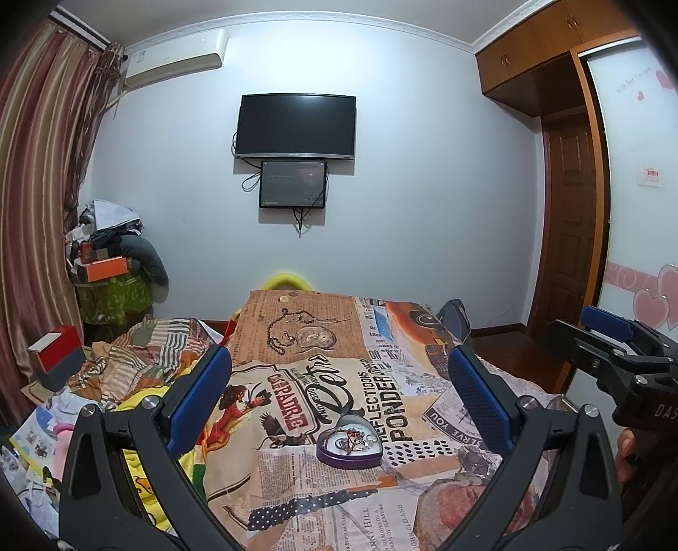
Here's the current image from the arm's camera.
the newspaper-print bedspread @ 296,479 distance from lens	28cm
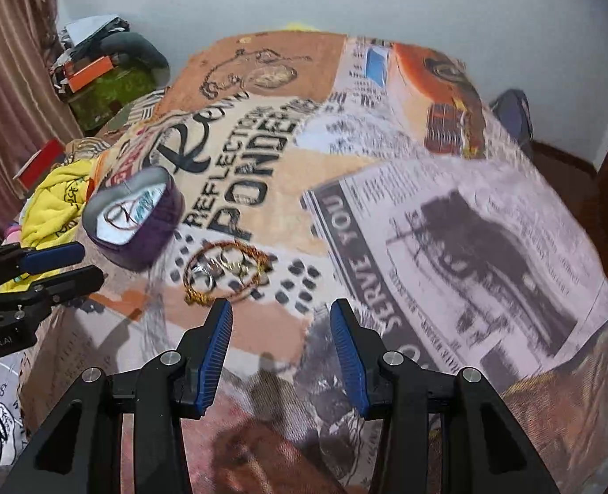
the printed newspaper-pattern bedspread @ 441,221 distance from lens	21cm
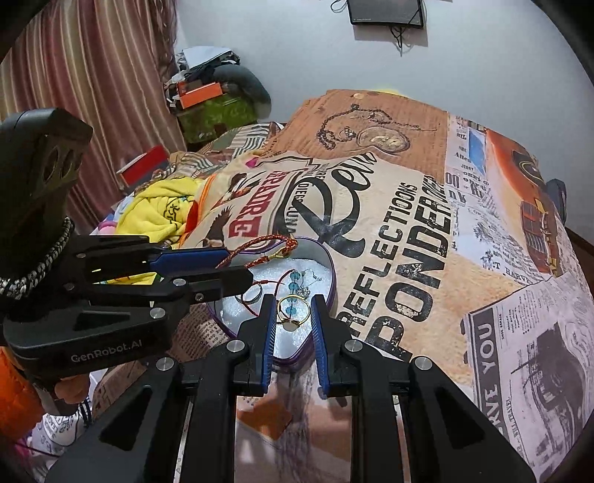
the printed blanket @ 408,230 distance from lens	20cm
